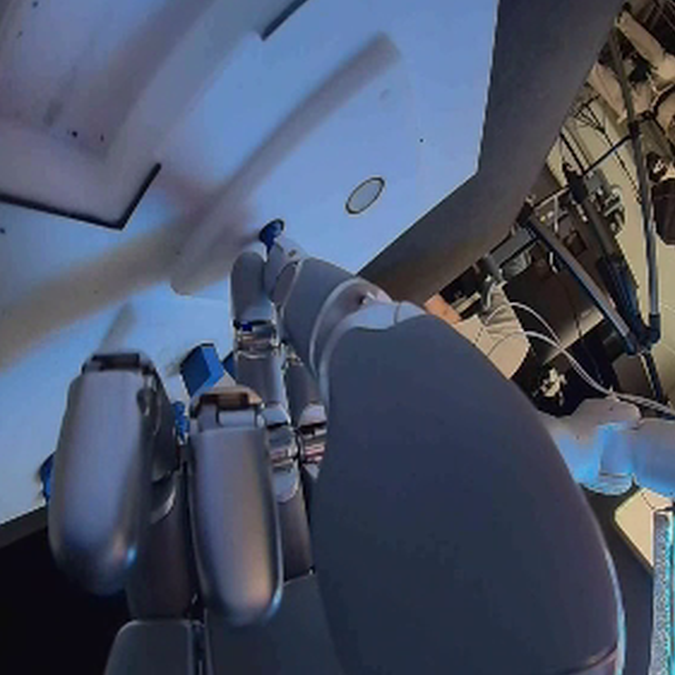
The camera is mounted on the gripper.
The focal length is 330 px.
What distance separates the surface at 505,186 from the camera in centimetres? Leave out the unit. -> 31
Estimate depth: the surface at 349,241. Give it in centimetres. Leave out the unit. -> 20
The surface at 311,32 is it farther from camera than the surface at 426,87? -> no
